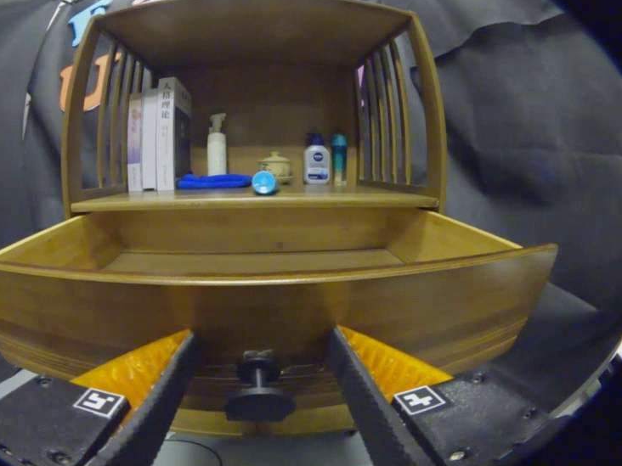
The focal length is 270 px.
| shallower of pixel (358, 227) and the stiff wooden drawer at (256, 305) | the stiff wooden drawer at (256, 305) |
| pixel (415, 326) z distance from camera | 159 mm |
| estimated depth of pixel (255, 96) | 591 mm |
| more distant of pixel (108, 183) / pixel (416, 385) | pixel (108, 183) |
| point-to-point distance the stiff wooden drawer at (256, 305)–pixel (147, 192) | 408 mm |
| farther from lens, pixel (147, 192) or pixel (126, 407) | pixel (147, 192) |
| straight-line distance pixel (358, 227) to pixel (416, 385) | 393 mm |
